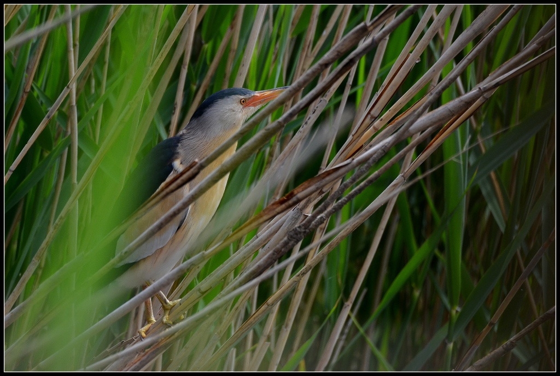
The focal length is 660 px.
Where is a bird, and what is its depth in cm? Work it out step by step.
Location: (164, 171)
Edge pixels: (140, 332), (232, 88)
Size in pixels = √((232 - 140)² + (332 - 88)²) = 261 px
Physical size ≈ 26.5 cm
Depth = focal length × physical size / size in pixels = 660 × 26.5 / 261 = 67.0 cm
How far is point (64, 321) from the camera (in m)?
0.456
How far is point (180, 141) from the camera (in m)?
0.692
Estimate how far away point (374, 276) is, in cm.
76.9
